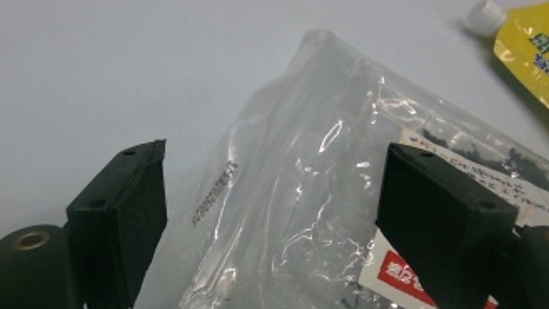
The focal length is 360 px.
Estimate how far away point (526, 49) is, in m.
0.280
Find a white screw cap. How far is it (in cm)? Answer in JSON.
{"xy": [488, 15], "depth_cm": 27.7}
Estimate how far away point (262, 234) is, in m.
0.157
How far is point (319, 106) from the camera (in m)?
0.207
